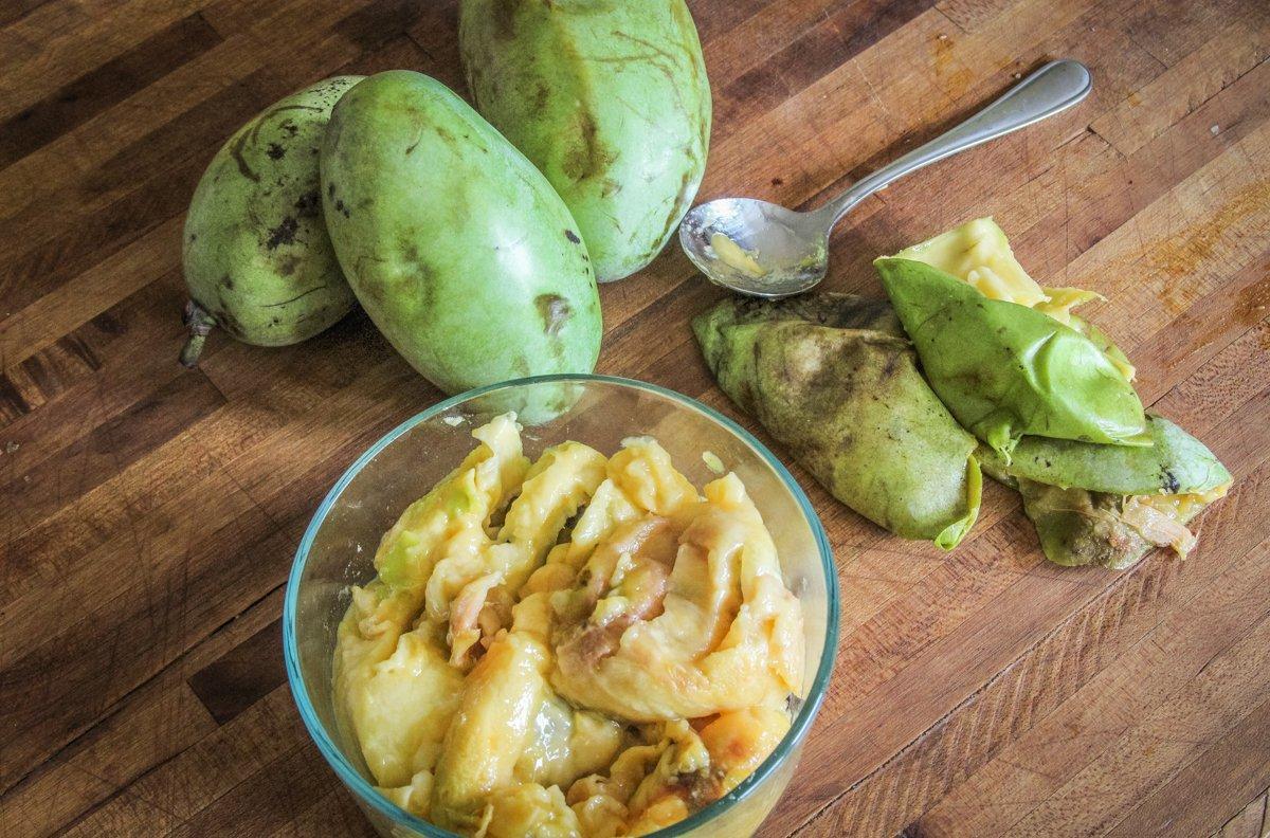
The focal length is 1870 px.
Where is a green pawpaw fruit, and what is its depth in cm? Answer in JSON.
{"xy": [453, 237], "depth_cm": 54.9}
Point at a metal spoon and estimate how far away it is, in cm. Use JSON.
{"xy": [801, 239], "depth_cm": 63.9}
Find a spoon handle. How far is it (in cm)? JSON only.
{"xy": [980, 127], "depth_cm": 66.0}
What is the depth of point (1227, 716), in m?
0.56
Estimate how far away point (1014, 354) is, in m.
0.57
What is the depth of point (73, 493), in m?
0.60
